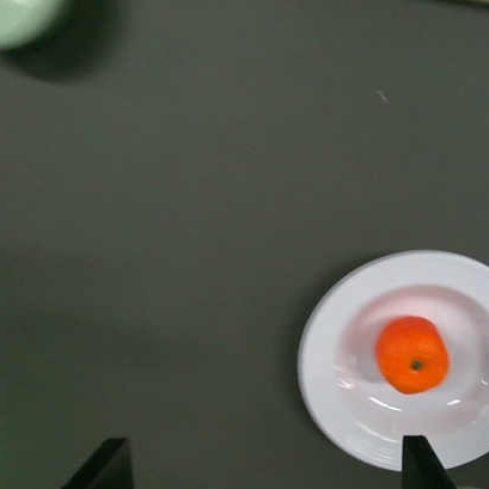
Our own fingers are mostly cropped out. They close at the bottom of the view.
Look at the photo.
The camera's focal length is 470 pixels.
alignment offset from the gripper's centerline to the white plate at 487,323:
Right: 18.1 centimeters, up: 1.2 centimeters.
gap fingertips the orange:
25.2 centimeters.
approach-axis distance from fingertips to the white plate at 487,323:
25.4 centimeters.
